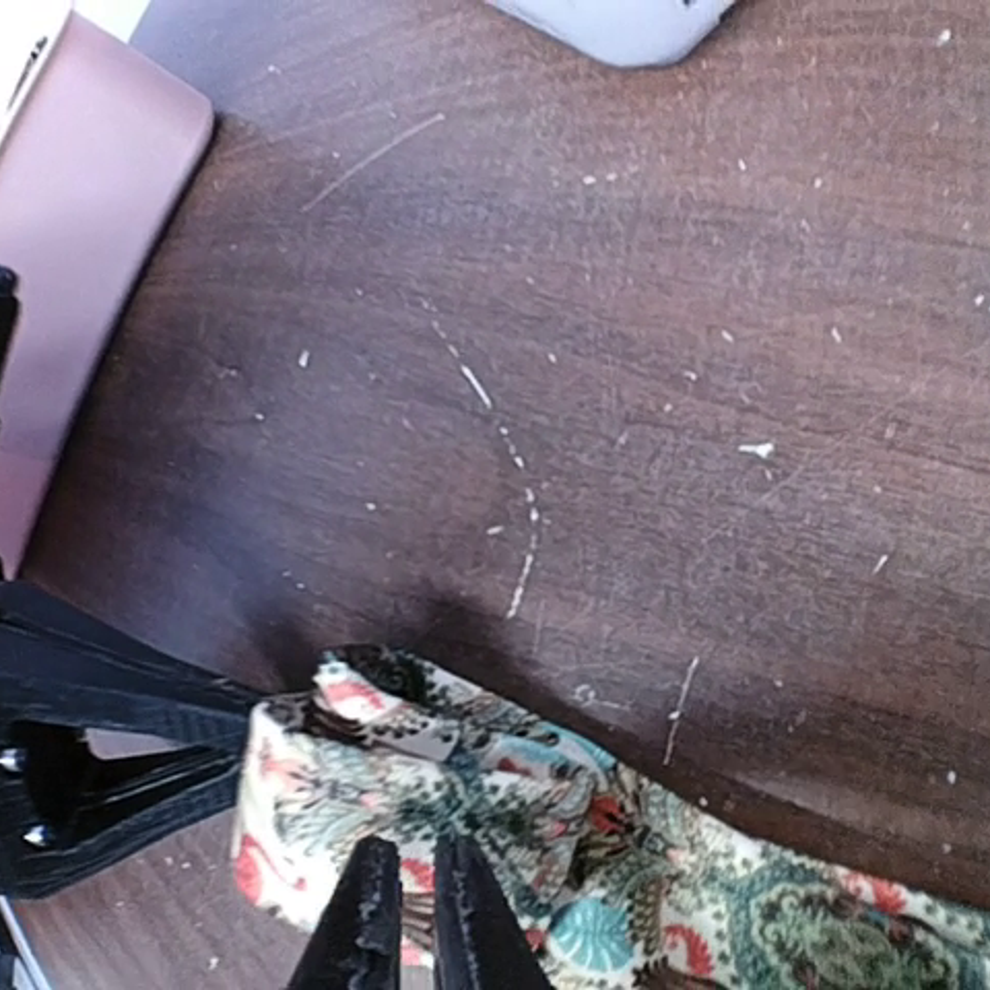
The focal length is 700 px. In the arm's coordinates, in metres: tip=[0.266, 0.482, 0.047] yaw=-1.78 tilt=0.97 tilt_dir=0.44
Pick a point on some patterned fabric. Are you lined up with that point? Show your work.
Patterned fabric: pixel (634, 892)
Spot straight below the gripper: (422, 866)
Offset right in the image: about 0.019 m
Offset up in the image: about -0.009 m
Image right, in the arm's axes = (cos(yaw), sin(yaw)) = (cos(-1.78), sin(-1.78)) = (-0.208, -0.978)
Image up, in the arm's axes = (-sin(yaw), cos(yaw)) = (0.978, -0.208)
Move = offset right * image right + offset up * image up = 0.019 * (-0.208, -0.978) + (-0.009) * (0.978, -0.208) = (-0.013, -0.017) m
Goal = tip + move = (0.266, 0.482) + (-0.013, -0.017) = (0.253, 0.465) m
Distance to move = sqrt((-0.013)^2 + (-0.017)^2) = 0.021 m
Lined up (within 0.02 m)? 0.021 >= 0.02, so no
